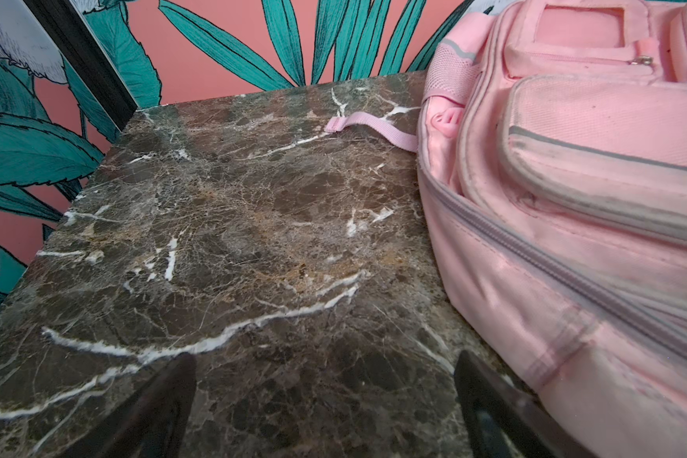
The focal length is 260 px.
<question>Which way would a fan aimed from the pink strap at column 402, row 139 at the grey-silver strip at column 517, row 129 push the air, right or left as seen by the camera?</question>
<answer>right</answer>
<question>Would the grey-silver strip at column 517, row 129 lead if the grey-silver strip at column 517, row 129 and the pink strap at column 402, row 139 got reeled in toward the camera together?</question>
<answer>yes</answer>
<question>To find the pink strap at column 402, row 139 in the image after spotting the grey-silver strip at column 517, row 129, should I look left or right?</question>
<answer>left</answer>
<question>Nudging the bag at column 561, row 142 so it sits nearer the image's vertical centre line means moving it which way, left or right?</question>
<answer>left</answer>
